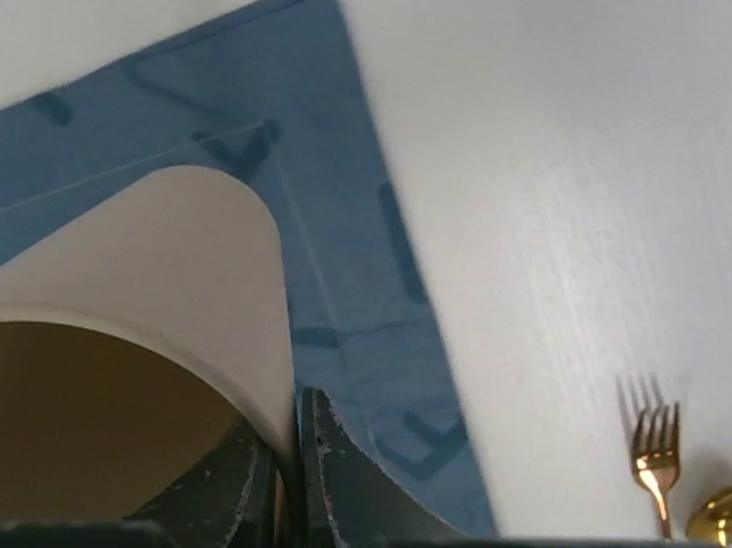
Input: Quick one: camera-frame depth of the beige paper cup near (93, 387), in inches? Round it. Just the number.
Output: 7
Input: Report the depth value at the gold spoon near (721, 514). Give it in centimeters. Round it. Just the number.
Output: 33
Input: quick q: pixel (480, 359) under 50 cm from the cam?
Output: Yes.
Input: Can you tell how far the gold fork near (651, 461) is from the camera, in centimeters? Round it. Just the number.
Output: 34
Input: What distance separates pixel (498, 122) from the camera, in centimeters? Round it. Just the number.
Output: 31
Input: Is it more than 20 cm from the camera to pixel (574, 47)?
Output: Yes.
